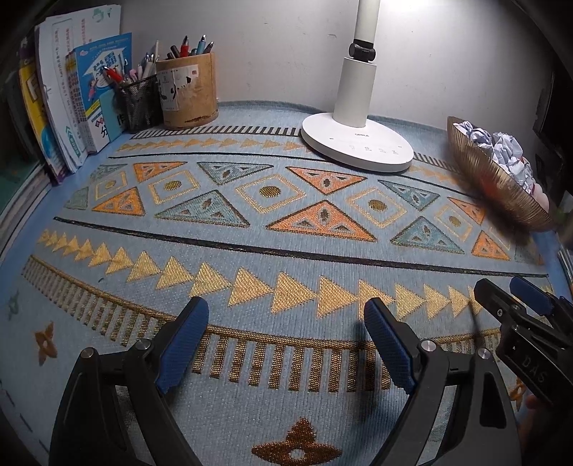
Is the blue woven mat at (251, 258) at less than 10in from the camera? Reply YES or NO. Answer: YES
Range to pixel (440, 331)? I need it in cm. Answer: Roughly 11.4cm from the viewpoint.
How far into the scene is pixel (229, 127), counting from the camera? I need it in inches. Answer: About 11.3in from the camera.
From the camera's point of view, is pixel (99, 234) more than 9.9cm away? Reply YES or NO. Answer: YES
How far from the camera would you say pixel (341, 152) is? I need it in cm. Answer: Around 21.8cm.
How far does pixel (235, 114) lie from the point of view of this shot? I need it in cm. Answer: Close to 32.2cm.
